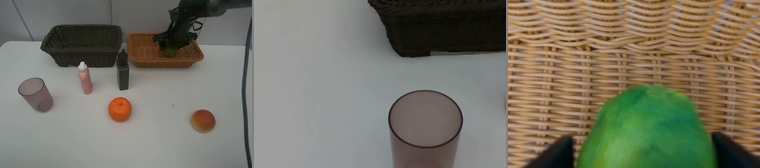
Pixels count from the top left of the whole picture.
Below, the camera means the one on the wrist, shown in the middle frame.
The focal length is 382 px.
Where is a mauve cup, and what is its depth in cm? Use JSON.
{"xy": [426, 138], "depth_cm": 41.3}
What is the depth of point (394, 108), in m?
0.37
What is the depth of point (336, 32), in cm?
58.3
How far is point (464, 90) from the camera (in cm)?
51.2
